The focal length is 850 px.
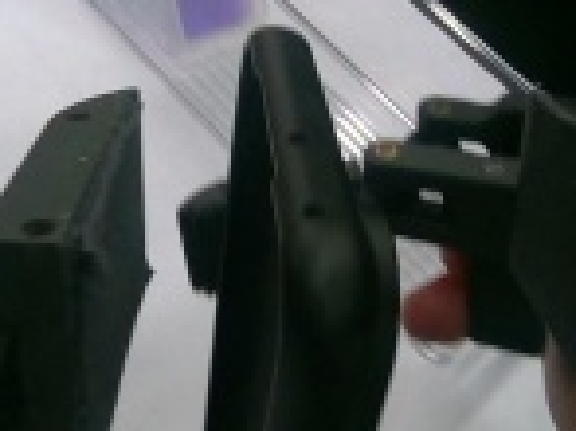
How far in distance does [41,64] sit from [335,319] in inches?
11.07

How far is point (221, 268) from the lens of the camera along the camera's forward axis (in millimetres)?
176

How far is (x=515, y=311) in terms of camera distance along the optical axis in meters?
0.189

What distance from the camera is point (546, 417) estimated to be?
356 mm

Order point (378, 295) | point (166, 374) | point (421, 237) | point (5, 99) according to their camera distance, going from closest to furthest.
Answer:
point (378, 295), point (421, 237), point (166, 374), point (5, 99)

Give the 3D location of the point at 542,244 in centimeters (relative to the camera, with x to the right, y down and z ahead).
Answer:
(3.1, 0.3, 10.5)

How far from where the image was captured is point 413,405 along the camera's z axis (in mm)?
326

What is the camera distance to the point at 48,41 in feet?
1.178

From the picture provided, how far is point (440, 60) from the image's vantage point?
0.513 metres

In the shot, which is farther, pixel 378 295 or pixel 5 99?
pixel 5 99

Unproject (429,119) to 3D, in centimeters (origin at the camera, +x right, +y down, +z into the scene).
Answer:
(3.3, -2.3, 19.9)

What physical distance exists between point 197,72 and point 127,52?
0.035m

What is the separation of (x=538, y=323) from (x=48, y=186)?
133 mm

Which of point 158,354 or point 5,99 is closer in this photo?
point 158,354

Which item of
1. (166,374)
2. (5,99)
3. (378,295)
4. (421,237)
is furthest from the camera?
(5,99)

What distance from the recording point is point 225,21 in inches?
16.32

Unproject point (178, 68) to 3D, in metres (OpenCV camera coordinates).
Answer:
(-0.051, -0.068, 0.389)

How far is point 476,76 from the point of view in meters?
0.522

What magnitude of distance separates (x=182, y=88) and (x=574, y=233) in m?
0.301

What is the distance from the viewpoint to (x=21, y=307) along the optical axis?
0.077 metres

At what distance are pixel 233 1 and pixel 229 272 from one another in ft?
0.898

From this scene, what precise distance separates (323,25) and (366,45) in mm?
28

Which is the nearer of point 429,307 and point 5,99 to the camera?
point 429,307
